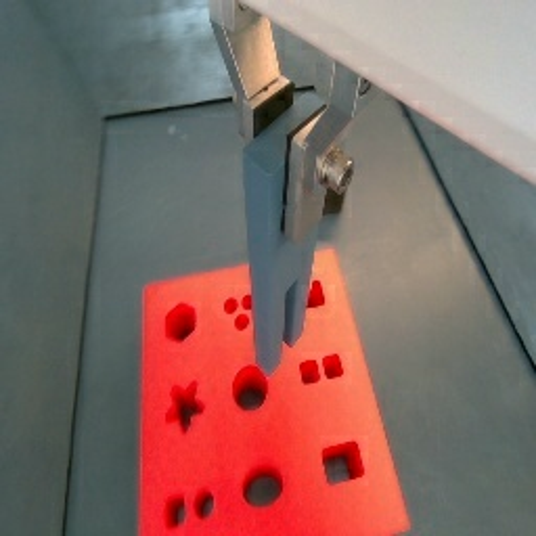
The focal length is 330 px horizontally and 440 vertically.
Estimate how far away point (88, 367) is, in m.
0.386
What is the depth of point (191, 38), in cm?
56.3
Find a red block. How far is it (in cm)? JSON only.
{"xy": [269, 419], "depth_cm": 31.4}
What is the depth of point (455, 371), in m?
0.384
